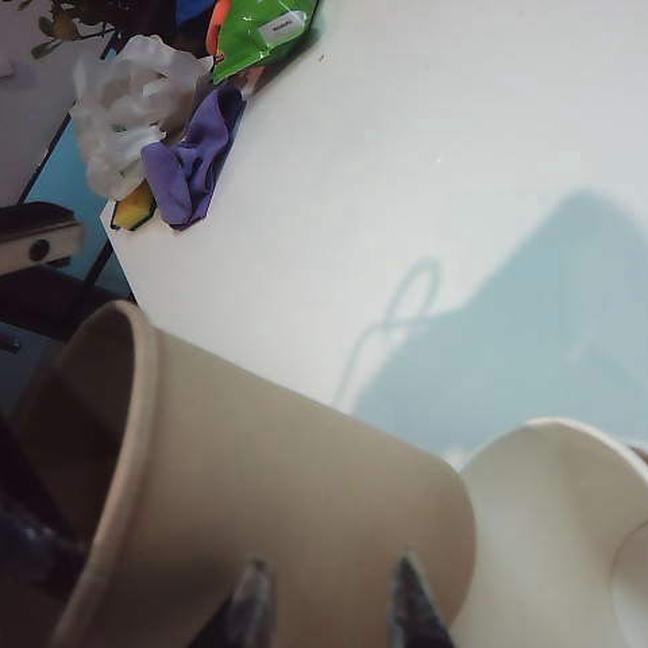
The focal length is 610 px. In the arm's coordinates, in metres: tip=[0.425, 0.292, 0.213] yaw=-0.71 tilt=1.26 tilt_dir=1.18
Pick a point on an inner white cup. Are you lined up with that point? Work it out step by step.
Inner white cup: pixel (600, 552)
Where the gripper would land if lowered straight down: right of the picture
Gap right in the picture ≈ -0.015 m
Gap up in the picture ≈ 0.025 m
Picture right, in the arm's axes = (cos(yaw), sin(yaw)) = (cos(-0.71), sin(-0.71)) = (0.758, -0.652)
Picture up, in the arm's axes = (-sin(yaw), cos(yaw)) = (0.652, 0.758)
Move = gap right · picture right + gap up · picture up = -0.015 · (0.758, -0.652) + 0.025 · (0.652, 0.758) = (0.005, 0.029) m
New position = tip + move = (0.425, 0.292) + (0.005, 0.029) = (0.430, 0.321) m
Distance to move = √(0.005² + 0.029²) = 0.029 m
Lined up (within 0.02 m)? 0.029 ≥ 0.02, so no
